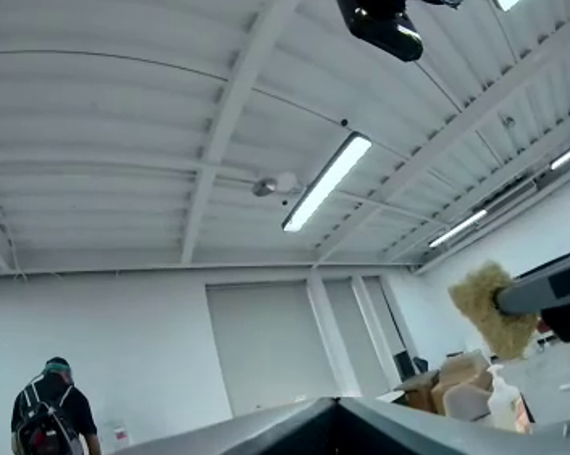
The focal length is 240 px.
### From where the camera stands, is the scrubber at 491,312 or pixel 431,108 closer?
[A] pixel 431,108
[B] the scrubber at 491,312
B

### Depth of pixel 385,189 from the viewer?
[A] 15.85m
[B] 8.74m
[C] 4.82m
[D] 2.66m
D

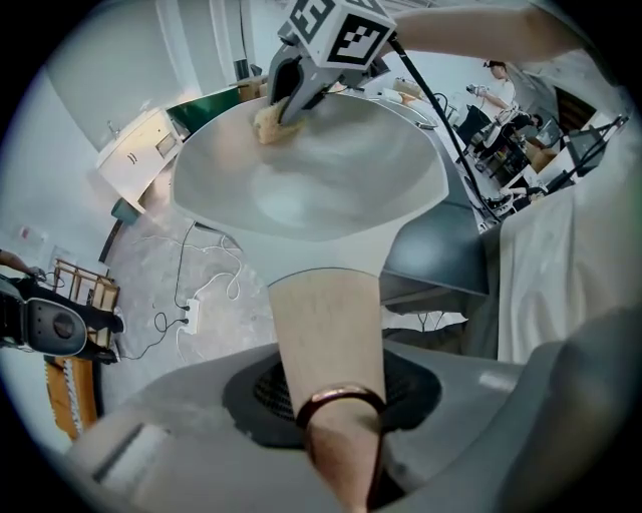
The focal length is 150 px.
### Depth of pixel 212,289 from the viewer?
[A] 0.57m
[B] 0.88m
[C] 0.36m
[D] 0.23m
B

